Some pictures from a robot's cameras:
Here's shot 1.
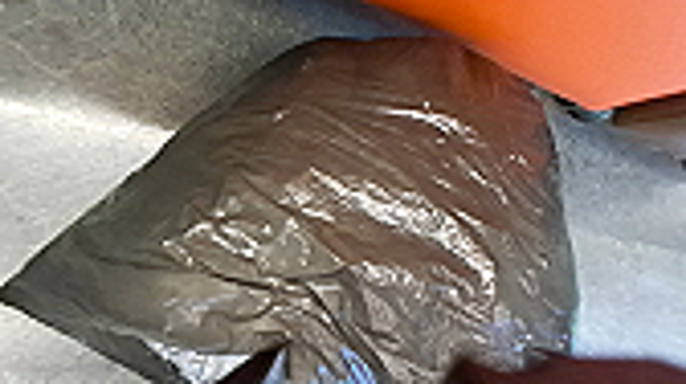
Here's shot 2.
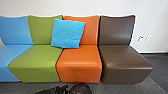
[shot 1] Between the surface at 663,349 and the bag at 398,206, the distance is 83 centimetres.
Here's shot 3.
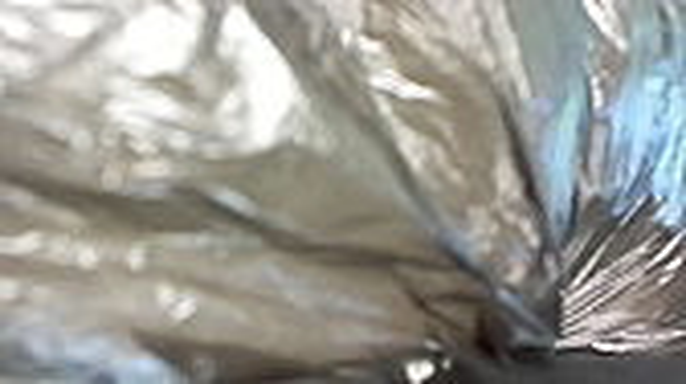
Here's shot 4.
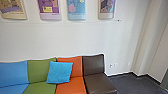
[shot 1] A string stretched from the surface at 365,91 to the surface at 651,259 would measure 78 centimetres.
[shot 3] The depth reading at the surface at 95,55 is 12 centimetres.
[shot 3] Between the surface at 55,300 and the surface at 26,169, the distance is 4 centimetres.
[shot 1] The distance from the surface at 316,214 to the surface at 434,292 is 6 centimetres.
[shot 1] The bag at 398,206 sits 16 centimetres from the camera.
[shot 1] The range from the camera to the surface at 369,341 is 14 centimetres.
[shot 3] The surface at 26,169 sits 11 centimetres from the camera.
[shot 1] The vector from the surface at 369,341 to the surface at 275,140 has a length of 9 centimetres.
